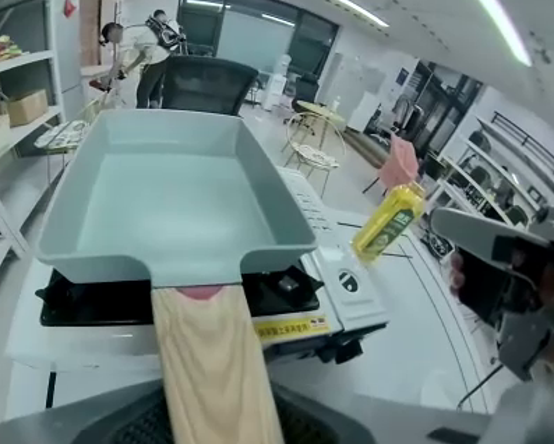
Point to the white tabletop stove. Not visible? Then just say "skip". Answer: (330, 296)
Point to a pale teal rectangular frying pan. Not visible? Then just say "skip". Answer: (169, 203)
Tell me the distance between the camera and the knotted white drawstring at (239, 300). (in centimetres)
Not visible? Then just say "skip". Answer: skip
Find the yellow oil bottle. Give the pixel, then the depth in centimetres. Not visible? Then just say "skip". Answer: (388, 221), 33.9 centimetres
